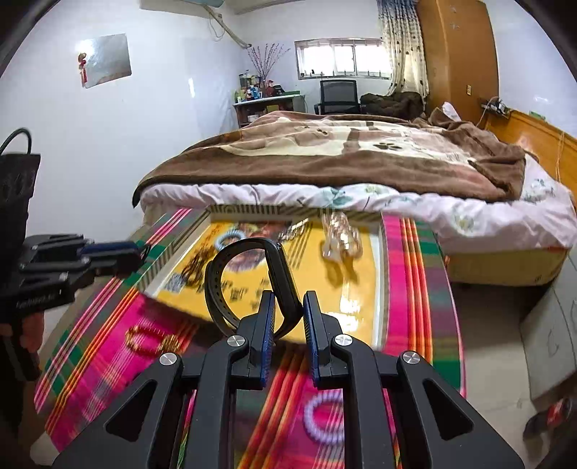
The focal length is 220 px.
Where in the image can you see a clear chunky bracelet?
(341, 235)

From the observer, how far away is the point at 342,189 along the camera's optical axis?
58.9 centimetres

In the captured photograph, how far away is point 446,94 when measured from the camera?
1.212 m

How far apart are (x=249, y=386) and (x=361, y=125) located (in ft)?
5.415

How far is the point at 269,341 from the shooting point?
0.083 metres

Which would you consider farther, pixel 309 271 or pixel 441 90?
pixel 441 90

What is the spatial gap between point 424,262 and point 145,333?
1.330 ft

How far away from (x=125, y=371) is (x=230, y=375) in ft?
0.842

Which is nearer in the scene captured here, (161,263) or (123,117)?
(161,263)

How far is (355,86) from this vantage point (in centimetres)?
198.0

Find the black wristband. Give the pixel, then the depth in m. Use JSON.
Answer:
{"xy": [249, 278], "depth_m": 0.298}

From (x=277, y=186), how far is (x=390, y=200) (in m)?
0.314

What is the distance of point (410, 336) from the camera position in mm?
201

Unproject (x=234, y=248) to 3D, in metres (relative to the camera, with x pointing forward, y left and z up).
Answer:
(0.137, 0.033, -0.004)

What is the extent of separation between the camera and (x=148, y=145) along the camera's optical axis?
4.267ft

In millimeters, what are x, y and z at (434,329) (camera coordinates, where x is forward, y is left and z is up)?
(198, -169, -100)

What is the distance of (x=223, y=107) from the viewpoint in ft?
6.642

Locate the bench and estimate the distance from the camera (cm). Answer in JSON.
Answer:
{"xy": [418, 289], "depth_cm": 24.7}

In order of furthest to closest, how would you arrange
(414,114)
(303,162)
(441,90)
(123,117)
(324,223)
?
(414,114), (441,90), (123,117), (303,162), (324,223)

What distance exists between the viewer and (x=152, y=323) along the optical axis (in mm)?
252
